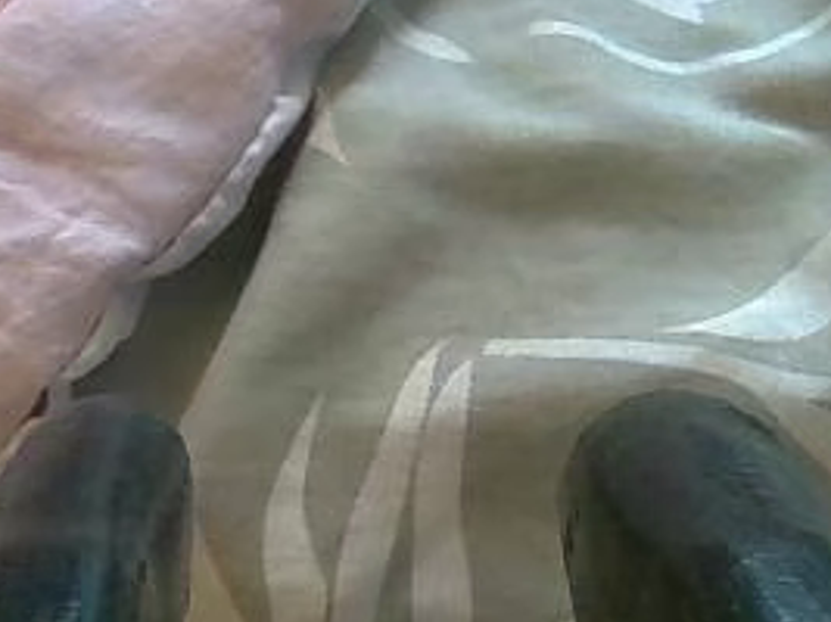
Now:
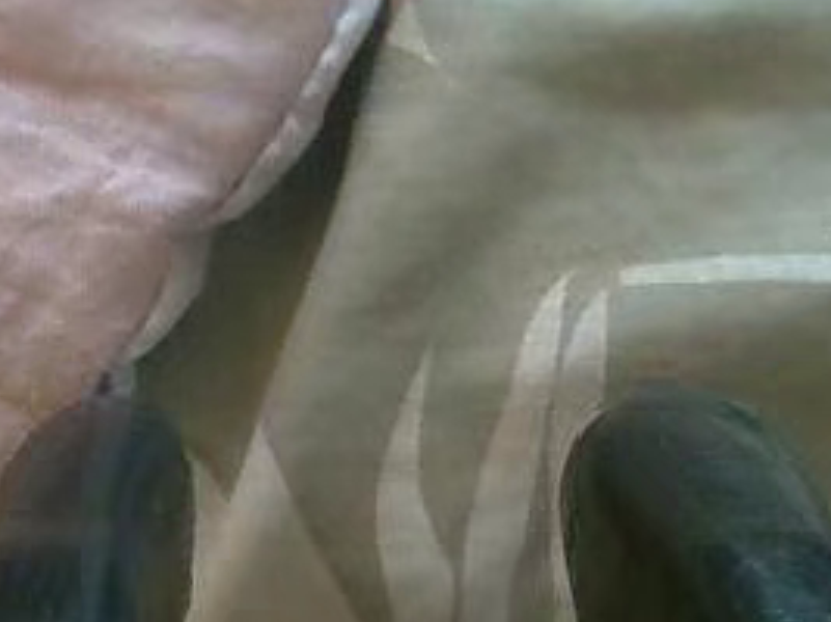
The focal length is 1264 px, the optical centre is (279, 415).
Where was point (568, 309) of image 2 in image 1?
[438, 371]
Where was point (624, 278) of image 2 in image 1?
[488, 349]
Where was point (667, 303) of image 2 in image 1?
[523, 373]
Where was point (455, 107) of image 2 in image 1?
[360, 199]
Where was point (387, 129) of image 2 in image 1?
[301, 212]
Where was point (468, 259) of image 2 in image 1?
[360, 325]
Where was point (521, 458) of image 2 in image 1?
[391, 494]
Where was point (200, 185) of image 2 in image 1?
[137, 242]
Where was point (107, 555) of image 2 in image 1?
on the gripper
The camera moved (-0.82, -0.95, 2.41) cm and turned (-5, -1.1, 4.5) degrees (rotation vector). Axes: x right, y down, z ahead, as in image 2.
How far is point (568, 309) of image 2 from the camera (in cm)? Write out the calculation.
Match in image 1: (438, 371)
Lens distortion: small
Without the rotation = (438, 371) rotated by (5, 1.1, -4.5) degrees = (456, 246)
Shift in x = 456 − 568 = -112 px
Pixels from centre = 456 − 279 = 177 px
Depth = (focal length × move right − pixels from centre × move ahead) ÷ shift = (1264 × (-0.82) − 177 × 2.41) ÷ (-112) = (-1036.48 − 426.57) ÷ (-112) = -1463.05 ÷ (-112) = 13.1 cm
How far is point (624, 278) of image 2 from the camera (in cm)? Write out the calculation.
Match in image 1: (488, 349)
Lens distortion: small
Without the rotation = (488, 349) rotated by (5, 1.1, -4.5) degrees = (505, 220)
Shift in x = 505 − 624 = -119 px
Pixels from centre = 505 − 279 = 226 px
Depth = (focal length × move right − pixels from centre × move ahead) ÷ shift = (1264 × (-0.82) − 226 × 2.41) ÷ (-119) = (-1036.48 − 544.66) ÷ (-119) = -1581.14 ÷ (-119) = 13.3 cm
